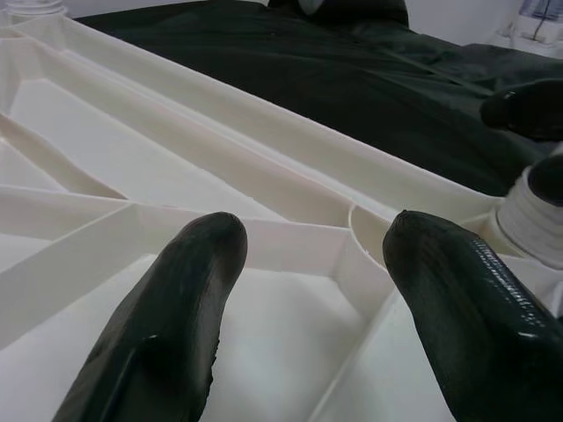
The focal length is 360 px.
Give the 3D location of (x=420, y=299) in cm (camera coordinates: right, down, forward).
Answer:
(3.2, 2.0, 8.2)

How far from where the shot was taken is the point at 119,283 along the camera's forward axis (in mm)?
155

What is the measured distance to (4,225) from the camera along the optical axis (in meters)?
0.167

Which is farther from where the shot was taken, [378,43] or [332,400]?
[378,43]

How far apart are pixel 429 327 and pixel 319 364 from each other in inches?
2.57

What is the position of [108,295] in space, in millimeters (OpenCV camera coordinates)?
(-74, 35, 150)

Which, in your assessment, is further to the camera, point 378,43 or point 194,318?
point 378,43

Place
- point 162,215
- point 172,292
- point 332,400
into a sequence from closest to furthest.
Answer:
point 172,292 → point 332,400 → point 162,215

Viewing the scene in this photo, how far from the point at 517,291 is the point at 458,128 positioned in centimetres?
31.5

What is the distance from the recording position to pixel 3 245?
163 millimetres

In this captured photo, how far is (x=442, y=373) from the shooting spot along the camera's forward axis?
0.239ft

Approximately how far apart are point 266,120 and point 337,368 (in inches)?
6.77

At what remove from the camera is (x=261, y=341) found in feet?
0.456

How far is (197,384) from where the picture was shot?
0.066 m

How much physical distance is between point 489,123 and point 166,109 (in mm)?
197

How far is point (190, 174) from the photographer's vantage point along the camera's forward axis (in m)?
0.222

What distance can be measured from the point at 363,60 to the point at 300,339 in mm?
416

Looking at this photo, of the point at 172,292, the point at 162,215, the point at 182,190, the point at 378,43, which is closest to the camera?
the point at 172,292

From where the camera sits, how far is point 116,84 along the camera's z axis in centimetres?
26.4

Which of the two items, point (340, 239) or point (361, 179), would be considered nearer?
point (340, 239)

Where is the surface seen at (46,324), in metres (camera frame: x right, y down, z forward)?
(-0.092, 0.044, 0.138)

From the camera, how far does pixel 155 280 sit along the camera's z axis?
0.065 m

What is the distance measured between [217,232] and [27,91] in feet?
0.957
